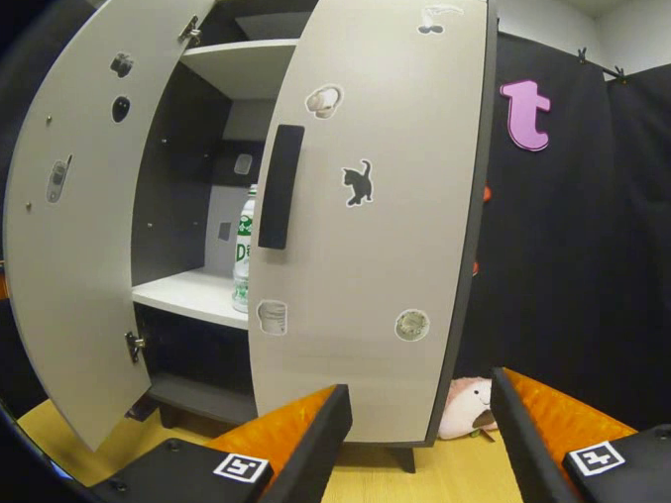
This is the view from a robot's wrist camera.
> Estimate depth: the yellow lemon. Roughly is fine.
I don't see the yellow lemon anywhere in the frame.
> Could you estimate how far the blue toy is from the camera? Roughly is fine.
The camera can't see the blue toy from here.
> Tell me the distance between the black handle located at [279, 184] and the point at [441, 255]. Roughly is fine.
22cm
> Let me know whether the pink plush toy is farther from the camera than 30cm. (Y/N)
Y
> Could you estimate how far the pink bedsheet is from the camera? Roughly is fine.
I don't see any pink bedsheet in this image.
